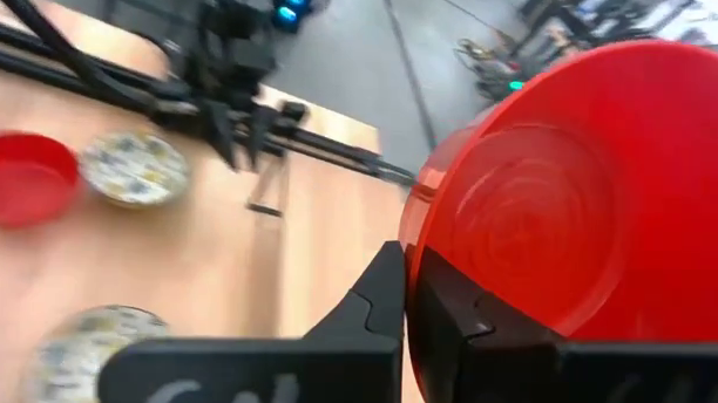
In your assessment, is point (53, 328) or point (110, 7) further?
point (110, 7)

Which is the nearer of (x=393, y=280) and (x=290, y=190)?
(x=393, y=280)

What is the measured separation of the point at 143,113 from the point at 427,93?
8.699 ft

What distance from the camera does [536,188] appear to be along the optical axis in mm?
142

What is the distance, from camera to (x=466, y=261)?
14.2cm

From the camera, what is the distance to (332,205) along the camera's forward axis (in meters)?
0.715

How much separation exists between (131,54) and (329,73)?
73.32 inches

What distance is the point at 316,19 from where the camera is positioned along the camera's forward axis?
2765 millimetres

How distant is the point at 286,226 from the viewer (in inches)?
25.24

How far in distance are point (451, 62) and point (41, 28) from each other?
3540mm

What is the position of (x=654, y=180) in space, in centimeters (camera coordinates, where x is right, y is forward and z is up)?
(11.0, 14.1, 0.8)

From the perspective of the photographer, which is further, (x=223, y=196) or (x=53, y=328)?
(x=223, y=196)

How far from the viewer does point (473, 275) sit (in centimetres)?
14.4

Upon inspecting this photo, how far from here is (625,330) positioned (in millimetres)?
144

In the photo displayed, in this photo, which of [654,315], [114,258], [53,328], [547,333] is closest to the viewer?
[547,333]

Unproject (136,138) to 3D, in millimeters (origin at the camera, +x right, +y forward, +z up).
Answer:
(-339, 578, 96)

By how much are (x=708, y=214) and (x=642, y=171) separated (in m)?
0.026

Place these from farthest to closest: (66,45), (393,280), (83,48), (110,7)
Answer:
(110,7) → (83,48) → (66,45) → (393,280)

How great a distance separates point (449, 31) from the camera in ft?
13.361

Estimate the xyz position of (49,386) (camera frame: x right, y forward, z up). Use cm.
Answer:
(-31.3, 38.3, -18.7)

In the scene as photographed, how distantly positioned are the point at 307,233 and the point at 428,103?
2530 millimetres

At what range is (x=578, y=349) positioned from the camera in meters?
0.035

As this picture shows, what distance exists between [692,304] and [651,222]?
0.103 feet
